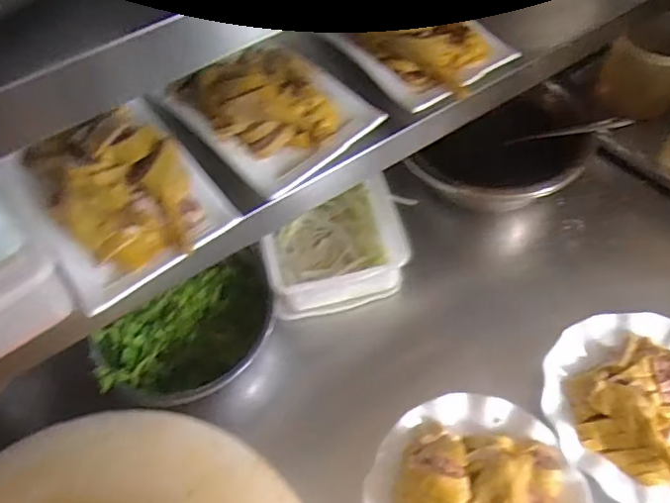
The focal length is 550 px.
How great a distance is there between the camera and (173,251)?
49.5 cm

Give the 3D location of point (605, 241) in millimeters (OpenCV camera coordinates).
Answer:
(378, -15, 759)

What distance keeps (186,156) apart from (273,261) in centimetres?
18.0

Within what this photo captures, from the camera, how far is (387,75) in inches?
23.89

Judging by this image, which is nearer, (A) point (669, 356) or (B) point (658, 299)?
(A) point (669, 356)

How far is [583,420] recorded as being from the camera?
58.6 cm

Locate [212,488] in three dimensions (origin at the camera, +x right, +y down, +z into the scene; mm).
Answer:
(-121, 234, 547)

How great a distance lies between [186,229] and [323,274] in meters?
0.26

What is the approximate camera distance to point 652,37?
2.716ft

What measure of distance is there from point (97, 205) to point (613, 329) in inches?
22.63

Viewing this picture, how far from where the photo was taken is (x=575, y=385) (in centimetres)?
60.5

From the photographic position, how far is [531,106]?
772 millimetres

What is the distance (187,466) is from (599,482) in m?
0.42

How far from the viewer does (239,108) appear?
55.9 centimetres

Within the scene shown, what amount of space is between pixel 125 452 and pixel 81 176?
280mm

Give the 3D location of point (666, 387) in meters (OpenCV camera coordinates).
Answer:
(0.361, 0.148, 0.589)

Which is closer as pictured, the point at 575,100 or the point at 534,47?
the point at 534,47

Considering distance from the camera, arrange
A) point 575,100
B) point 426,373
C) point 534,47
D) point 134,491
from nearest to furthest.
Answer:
point 134,491
point 534,47
point 575,100
point 426,373

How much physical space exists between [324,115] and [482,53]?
0.657ft

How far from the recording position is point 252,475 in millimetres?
555

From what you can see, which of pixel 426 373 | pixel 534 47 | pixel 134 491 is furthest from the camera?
pixel 426 373

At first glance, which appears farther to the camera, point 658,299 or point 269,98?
point 658,299

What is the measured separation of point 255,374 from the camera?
72.5 centimetres
